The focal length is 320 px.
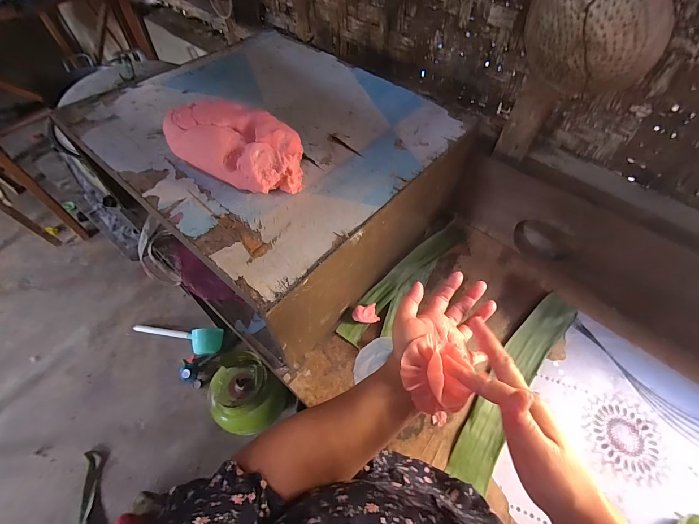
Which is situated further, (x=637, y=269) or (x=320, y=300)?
(x=637, y=269)

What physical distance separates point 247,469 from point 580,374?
0.591 metres

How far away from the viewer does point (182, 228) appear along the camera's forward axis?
17.09 inches

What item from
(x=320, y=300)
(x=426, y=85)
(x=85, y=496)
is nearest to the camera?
(x=320, y=300)

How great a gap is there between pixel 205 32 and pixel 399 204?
1237 millimetres

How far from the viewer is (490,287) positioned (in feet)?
2.217

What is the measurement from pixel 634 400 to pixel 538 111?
0.537 meters

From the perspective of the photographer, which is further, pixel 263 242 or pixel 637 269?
pixel 637 269

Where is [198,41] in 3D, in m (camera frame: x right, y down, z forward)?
(-0.558, -0.818, 1.173)

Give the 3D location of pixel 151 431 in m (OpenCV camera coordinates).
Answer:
(-0.740, 0.634, 1.184)

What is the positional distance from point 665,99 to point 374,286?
618 millimetres

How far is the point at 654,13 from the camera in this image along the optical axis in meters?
0.363

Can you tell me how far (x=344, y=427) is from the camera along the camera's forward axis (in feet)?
0.980

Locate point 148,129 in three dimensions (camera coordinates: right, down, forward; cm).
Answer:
(-35.5, -23.6, 56.0)

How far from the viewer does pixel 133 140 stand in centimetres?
53.7

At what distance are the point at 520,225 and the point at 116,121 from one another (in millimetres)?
855

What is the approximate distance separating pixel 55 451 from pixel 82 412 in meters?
0.134

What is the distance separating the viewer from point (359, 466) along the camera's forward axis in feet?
0.984

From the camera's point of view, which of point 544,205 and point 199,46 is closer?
point 544,205

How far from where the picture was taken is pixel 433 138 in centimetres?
55.9

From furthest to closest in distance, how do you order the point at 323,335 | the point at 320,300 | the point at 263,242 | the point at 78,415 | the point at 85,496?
the point at 78,415
the point at 85,496
the point at 323,335
the point at 320,300
the point at 263,242

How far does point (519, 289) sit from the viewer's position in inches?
26.18

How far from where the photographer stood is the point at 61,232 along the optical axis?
1.669 m
